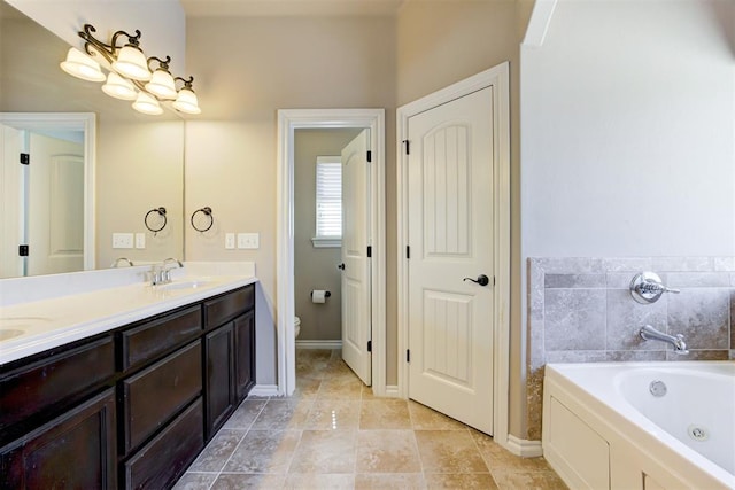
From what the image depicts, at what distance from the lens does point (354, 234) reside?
7.99 feet

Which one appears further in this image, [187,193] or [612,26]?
[187,193]

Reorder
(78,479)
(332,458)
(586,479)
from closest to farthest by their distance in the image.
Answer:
(78,479) → (586,479) → (332,458)

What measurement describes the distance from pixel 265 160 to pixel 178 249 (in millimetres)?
870

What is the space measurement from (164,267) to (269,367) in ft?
3.19

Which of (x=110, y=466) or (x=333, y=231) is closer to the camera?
(x=110, y=466)

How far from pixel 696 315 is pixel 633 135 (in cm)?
99

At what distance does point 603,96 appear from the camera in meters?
1.55

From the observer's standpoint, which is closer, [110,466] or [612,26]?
[110,466]

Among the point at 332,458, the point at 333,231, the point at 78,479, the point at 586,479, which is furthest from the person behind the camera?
the point at 333,231

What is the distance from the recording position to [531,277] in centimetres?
153

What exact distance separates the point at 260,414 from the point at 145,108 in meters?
2.05

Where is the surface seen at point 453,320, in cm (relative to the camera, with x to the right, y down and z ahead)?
(52, 46, 181)

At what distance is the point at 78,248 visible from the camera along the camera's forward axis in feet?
4.67

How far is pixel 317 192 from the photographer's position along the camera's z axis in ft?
10.2

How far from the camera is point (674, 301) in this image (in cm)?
155

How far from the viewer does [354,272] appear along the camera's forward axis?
8.00 feet

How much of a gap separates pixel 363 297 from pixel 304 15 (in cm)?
209

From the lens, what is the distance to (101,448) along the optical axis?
0.90 meters

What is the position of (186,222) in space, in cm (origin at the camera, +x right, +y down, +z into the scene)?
(-129, -16, 211)

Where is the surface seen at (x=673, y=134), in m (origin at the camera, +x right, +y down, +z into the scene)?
(1.60, -0.58, 1.55)

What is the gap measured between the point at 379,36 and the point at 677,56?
67.5 inches

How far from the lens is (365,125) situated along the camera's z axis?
6.96 feet
